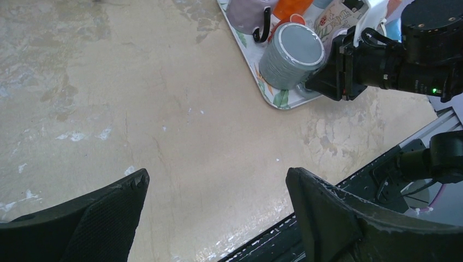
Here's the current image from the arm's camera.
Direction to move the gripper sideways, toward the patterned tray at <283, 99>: right.
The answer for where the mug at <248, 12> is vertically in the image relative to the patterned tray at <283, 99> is up.
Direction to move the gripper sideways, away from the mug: left.
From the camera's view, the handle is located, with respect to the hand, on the right.
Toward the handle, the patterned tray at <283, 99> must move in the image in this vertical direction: up.
